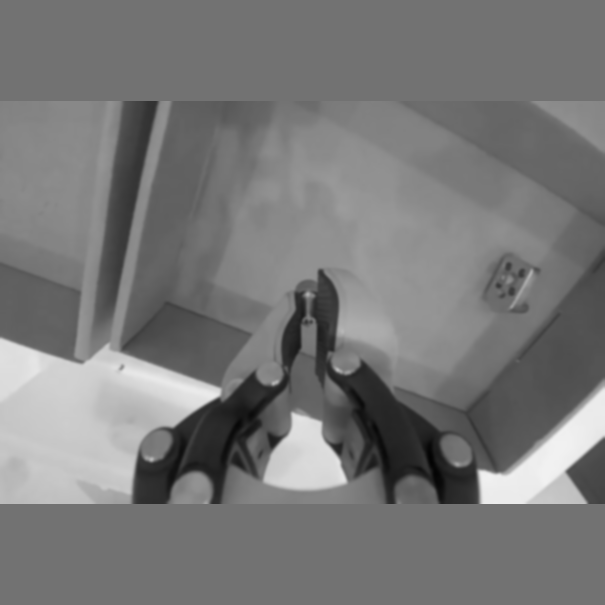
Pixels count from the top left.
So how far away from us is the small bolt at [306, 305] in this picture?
~12.6 cm
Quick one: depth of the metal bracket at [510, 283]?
~22.1 cm
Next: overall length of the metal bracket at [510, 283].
~4.0 cm
